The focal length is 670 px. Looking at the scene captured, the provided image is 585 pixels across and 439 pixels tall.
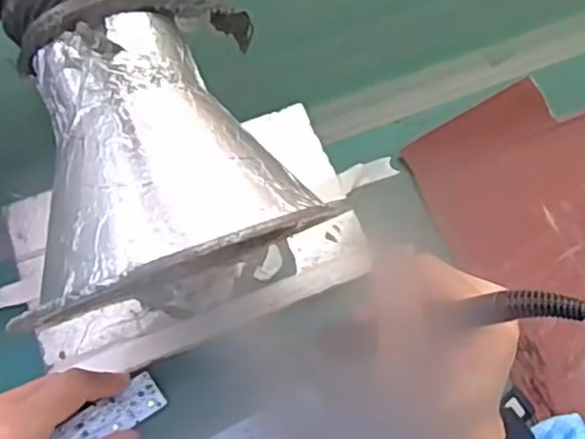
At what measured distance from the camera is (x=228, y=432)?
0.401 meters

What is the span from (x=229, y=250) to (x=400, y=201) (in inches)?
5.03

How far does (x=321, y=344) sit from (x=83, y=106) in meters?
0.202

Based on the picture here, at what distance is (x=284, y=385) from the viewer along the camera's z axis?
1.357 feet

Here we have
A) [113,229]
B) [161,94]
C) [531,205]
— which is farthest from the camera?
[531,205]

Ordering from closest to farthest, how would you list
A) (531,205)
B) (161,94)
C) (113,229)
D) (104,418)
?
(113,229), (161,94), (104,418), (531,205)

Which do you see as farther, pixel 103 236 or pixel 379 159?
pixel 379 159

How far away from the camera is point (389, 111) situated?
0.503 m

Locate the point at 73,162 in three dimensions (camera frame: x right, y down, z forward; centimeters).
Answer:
(-9.7, -2.5, 31.1)

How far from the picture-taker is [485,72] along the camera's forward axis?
1.705 feet

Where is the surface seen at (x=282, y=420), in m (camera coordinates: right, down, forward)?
(-0.006, 0.123, 0.405)

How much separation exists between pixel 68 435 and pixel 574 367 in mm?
317

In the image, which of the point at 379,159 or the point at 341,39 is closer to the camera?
the point at 379,159

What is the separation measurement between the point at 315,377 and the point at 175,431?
91mm

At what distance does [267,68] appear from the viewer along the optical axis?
505 mm

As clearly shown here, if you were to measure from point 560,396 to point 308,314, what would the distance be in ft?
0.559

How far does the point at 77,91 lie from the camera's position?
31.8cm

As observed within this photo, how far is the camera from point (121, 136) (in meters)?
0.302

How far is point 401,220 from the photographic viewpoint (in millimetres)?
459

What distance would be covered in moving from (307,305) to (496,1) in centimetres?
31.4

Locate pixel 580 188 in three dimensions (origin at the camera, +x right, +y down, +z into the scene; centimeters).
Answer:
(20.8, -2.3, 47.1)

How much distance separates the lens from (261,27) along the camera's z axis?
519 millimetres

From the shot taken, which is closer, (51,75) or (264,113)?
(51,75)
